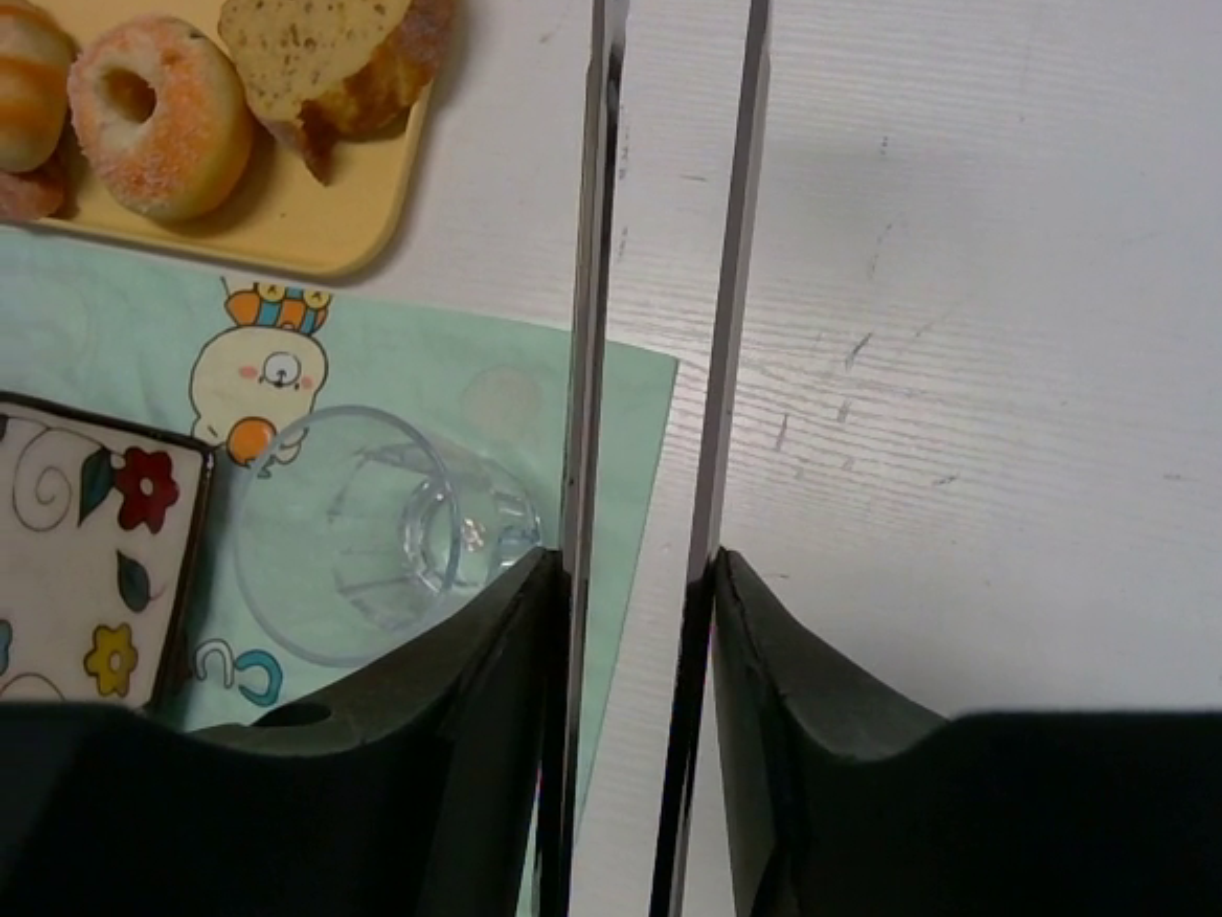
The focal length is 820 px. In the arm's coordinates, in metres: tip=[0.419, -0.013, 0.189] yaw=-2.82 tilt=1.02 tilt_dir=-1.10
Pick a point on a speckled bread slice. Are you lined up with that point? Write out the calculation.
Speckled bread slice: pixel (337, 47)
Spot straight below the gripper: (758, 575)
Gap right in the picture ≈ -0.170 m
Gap up in the picture ≈ 0.218 m
Picture right, in the arm's axes = (cos(yaw), sin(yaw)) = (cos(-2.82), sin(-2.82)) = (-0.949, -0.316)
Picture up, in the arm's axes = (-sin(yaw), cos(yaw)) = (0.316, -0.949)
Move = gap right * picture right + gap up * picture up = -0.170 * (-0.949, -0.316) + 0.218 * (0.316, -0.949) = (0.230, -0.153) m
Goal = tip + move = (0.419, -0.013) + (0.230, -0.153) = (0.649, -0.166) m
Distance to move = sqrt(0.230^2 + (-0.153)^2) = 0.276 m
Lined up (within 0.02 m)? 0.276 >= 0.02, so no
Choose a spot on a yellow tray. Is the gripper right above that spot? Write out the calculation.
Yellow tray: pixel (296, 225)
Spot straight below the gripper: (758, 575)
Gap right in the picture ≈ -0.212 m
Gap up in the picture ≈ 0.158 m
Picture right, in the arm's axes = (cos(yaw), sin(yaw)) = (cos(-2.82), sin(-2.82)) = (-0.949, -0.316)
Picture up, in the arm's axes = (-sin(yaw), cos(yaw)) = (0.316, -0.949)
Move = gap right * picture right + gap up * picture up = -0.212 * (-0.949, -0.316) + 0.158 * (0.316, -0.949) = (0.251, -0.083) m
Goal = tip + move = (0.419, -0.013) + (0.251, -0.083) = (0.670, -0.096) m
Distance to move = sqrt(0.251^2 + (-0.083)^2) = 0.264 m
Lined up (within 0.02 m)? 0.264 >= 0.02, so no
